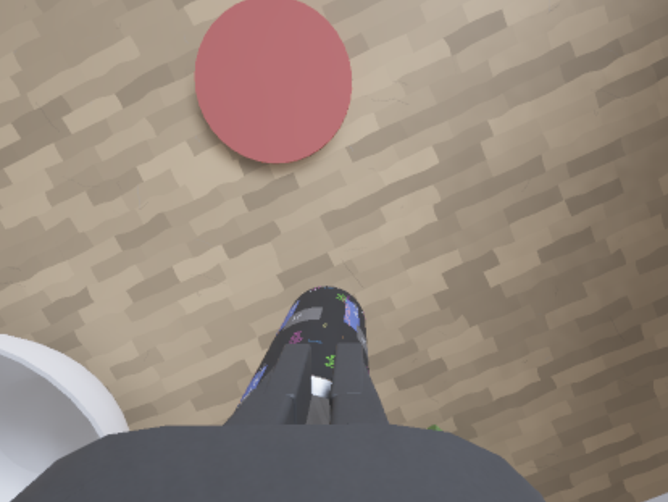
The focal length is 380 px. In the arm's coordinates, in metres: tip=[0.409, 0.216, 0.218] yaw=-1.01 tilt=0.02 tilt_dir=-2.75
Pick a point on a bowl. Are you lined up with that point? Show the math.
Bowl: pixel (12, 417)
Spot straight below the gripper: (340, 276)
Gap right in the image ≈ -0.236 m
Gap up in the image ≈ -0.102 m
Image right, in the arm's axes = (cos(yaw), sin(yaw)) = (cos(-1.01), sin(-1.01)) = (0.532, -0.847)
Image up, in the arm's axes = (-sin(yaw), cos(yaw)) = (0.847, 0.532)
Move = gap right × image right + gap up × image up = -0.236 × (0.532, -0.847) + (-0.102) × (0.847, 0.532) = (-0.212, 0.146) m
New position = tip + move = (0.409, 0.216) + (-0.212, 0.146) = (0.197, 0.362) m
Distance to move = √((-0.212)² + 0.146²) = 0.257 m
Lined up (within 0.02 m)? 0.257 ≥ 0.02, so no
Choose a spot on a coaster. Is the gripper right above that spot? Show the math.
Coaster: pixel (273, 79)
Spot straight below the gripper: (340, 276)
Gap right in the image ≈ -0.039 m
Gap up in the image ≈ 0.124 m
Image right, in the arm's axes = (cos(yaw), sin(yaw)) = (cos(-1.01), sin(-1.01)) = (0.532, -0.847)
Image up, in the arm's axes = (-sin(yaw), cos(yaw)) = (0.847, 0.532)
Move = gap right × image right + gap up × image up = -0.039 × (0.532, -0.847) + 0.124 × (0.847, 0.532) = (0.084, 0.099) m
New position = tip + move = (0.409, 0.216) + (0.084, 0.099) = (0.493, 0.315) m
Distance to move = √(0.084² + 0.099²) = 0.130 m
Lined up (within 0.02 m)? 0.130 ≥ 0.02, so no
